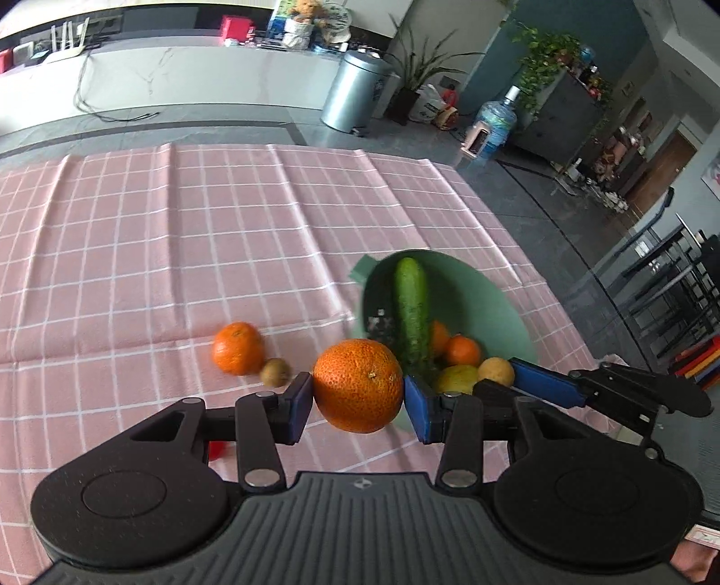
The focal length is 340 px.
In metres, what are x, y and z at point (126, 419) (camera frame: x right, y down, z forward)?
(-0.189, 0.095, 0.209)

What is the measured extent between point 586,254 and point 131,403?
100.25 inches

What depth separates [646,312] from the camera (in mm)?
2029

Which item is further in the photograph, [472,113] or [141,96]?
[472,113]

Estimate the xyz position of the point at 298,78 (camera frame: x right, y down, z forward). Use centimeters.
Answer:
(-31.7, -111.0, 139.4)

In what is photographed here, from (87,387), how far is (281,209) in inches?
12.24

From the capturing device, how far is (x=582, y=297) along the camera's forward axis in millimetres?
1553

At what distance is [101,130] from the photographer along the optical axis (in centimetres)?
94.7

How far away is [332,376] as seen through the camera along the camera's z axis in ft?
0.464

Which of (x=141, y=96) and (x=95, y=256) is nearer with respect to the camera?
(x=95, y=256)

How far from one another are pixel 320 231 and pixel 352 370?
1.001 feet

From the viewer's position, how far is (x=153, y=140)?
3.335ft

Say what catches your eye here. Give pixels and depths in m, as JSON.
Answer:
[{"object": "pink checked tablecloth", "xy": [179, 251], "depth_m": 0.321}, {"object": "large orange", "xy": [357, 385], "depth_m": 0.138}, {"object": "green colander", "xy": [503, 310], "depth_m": 0.350}, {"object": "brown kiwi-like fruit", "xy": [276, 372], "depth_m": 0.265}, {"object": "cucumber", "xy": [412, 310], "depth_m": 0.304}, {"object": "yellow-green citrus", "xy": [457, 379], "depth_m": 0.291}]

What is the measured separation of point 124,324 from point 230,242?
0.499 feet

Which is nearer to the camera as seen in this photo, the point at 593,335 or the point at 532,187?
the point at 593,335

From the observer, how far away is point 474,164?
1.974 meters

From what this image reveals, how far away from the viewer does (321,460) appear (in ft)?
0.843

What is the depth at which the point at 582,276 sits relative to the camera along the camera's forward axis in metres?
1.720
